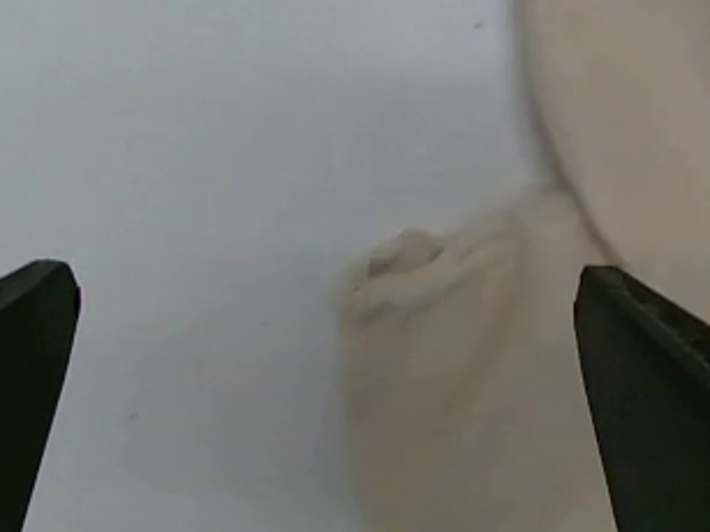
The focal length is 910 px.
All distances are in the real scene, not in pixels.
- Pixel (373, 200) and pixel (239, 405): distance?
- 10.5cm
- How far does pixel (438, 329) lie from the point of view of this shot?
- 35.8cm
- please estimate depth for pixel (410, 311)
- 35.7cm
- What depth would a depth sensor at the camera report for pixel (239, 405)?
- 38.1cm
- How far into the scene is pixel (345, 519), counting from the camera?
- 38.8cm
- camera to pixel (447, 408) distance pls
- 36.7cm
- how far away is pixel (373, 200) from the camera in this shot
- 34.8cm
